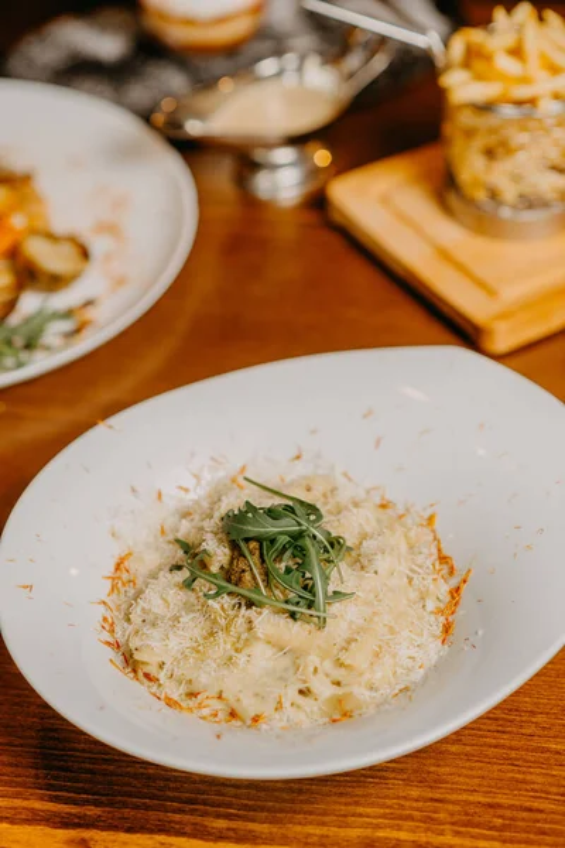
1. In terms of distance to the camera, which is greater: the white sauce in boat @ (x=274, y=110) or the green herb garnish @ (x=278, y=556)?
the white sauce in boat
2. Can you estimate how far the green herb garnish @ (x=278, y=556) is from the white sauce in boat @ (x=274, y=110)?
0.439 m
